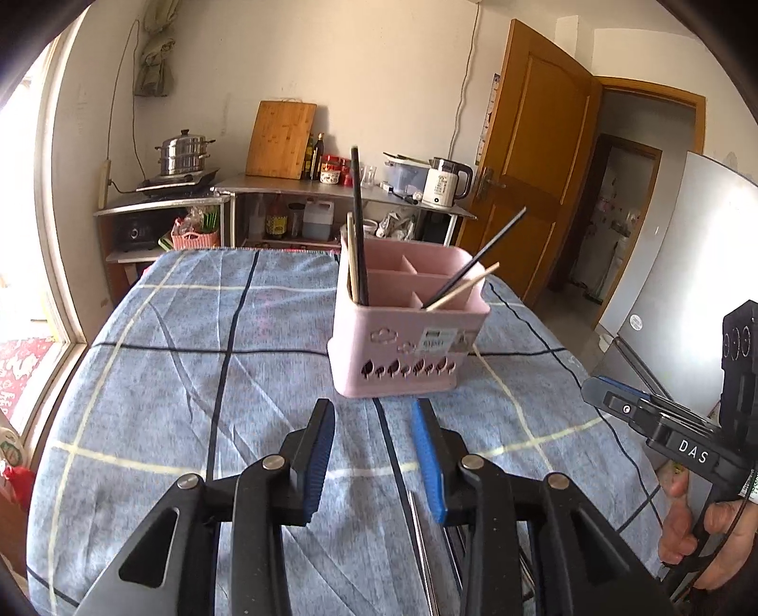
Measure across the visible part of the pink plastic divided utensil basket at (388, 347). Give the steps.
Real size ≈ 17.3 cm
Edge pixels: (401, 394), (417, 242)
Size in the image = √((417 - 401)² + (394 - 242)²) = 153 px
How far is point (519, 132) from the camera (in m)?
1.12
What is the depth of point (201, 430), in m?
0.22
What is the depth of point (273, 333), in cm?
35.2
